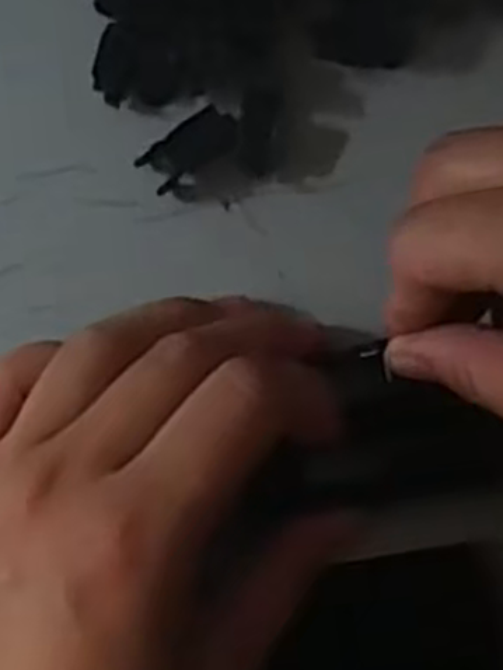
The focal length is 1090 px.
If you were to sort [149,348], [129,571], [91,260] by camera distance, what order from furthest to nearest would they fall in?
[91,260] > [149,348] > [129,571]

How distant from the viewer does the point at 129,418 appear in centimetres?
23.6

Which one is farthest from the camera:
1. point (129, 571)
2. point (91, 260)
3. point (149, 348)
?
point (91, 260)

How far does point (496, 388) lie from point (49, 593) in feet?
0.340

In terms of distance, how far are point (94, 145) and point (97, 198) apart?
1.5cm

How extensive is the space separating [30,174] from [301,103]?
3.03 inches

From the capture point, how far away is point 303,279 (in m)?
0.291

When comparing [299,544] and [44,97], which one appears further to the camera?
[44,97]

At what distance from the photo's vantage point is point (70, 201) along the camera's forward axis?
0.285 meters

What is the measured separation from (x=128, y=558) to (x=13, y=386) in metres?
0.061

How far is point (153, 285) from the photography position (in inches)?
11.14

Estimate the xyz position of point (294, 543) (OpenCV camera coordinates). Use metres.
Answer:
(0.010, 0.048, 0.261)

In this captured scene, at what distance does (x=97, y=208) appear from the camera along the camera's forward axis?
0.285m

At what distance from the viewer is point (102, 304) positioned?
281 millimetres

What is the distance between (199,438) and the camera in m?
0.227

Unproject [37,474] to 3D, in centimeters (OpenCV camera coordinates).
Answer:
(-4.5, 2.9, 23.3)

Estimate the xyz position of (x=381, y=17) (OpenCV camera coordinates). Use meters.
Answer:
(0.037, -0.089, 0.303)

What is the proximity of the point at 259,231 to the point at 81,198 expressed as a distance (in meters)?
0.048

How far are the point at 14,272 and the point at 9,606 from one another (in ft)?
0.296

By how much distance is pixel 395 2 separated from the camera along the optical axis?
30.4 centimetres

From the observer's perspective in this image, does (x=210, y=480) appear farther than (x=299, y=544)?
No

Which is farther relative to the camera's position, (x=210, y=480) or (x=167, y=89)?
(x=167, y=89)

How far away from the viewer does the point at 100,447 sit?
0.233 m
